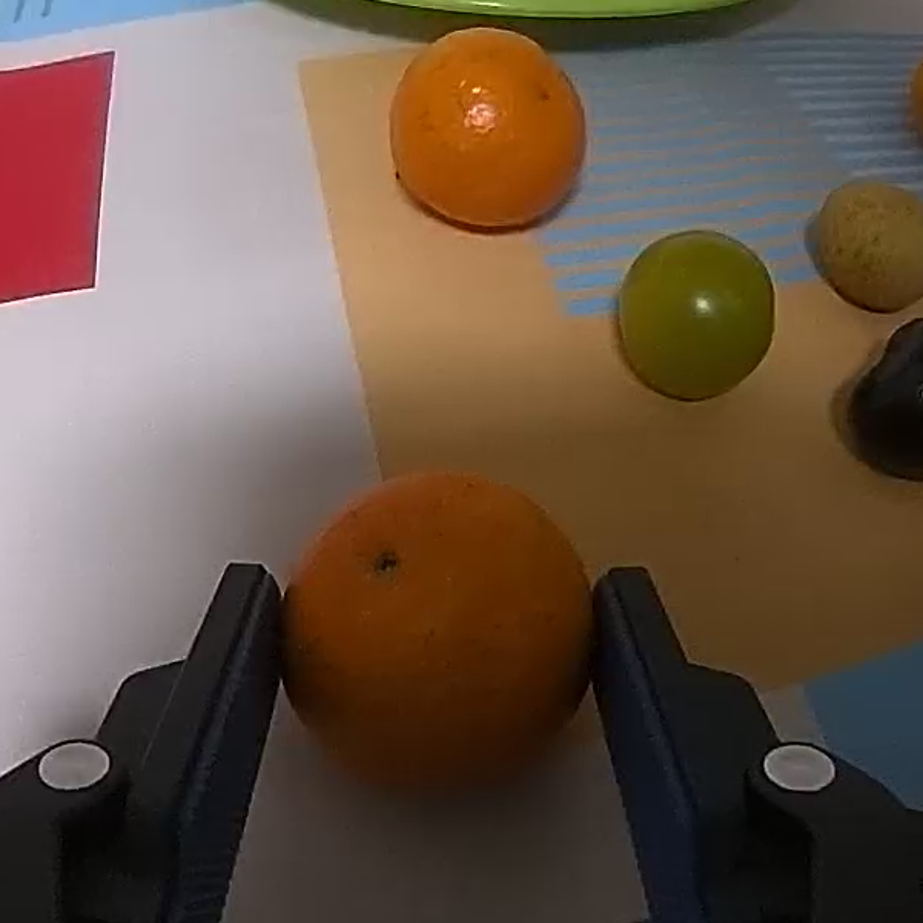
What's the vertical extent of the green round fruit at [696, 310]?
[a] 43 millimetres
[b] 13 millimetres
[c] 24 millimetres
c

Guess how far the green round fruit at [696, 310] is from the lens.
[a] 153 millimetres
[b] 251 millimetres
a

